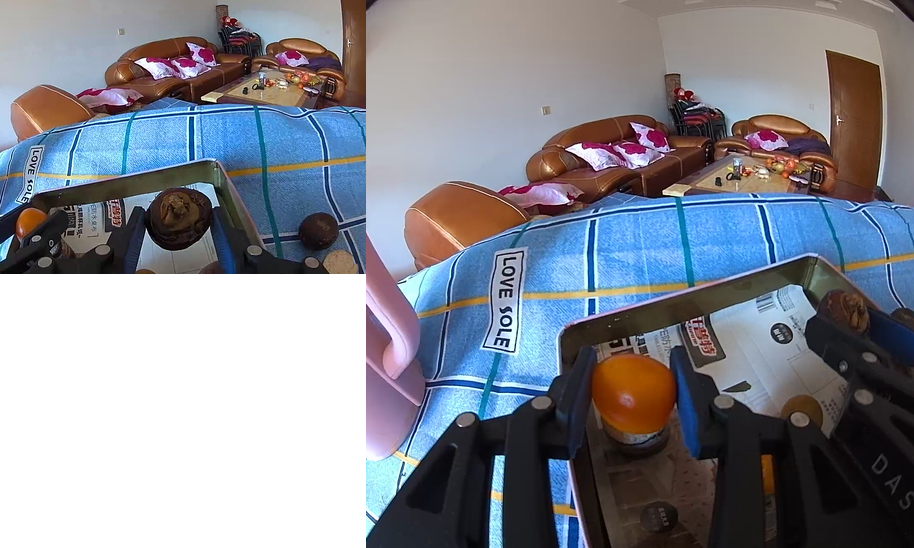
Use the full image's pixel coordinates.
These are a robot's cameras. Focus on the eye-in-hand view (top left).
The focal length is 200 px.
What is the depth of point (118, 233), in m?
0.089
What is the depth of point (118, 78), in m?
2.036
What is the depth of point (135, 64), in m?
2.033
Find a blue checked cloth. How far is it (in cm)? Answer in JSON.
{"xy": [288, 145], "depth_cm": 19.4}
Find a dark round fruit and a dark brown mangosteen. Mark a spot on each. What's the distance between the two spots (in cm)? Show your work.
Dark round fruit: pixel (319, 230), depth ~ 12.4 cm
Dark brown mangosteen: pixel (179, 218), depth ~ 10.5 cm
Offset in the image plane ~ 11.7 cm
Depth offset = 12.4 - 10.5 = 1.9 cm
Distance = sqrt(offset in the image plane**2 + depth offset**2) = sqrt(11.7**2 + 1.9**2) = 11.9 cm
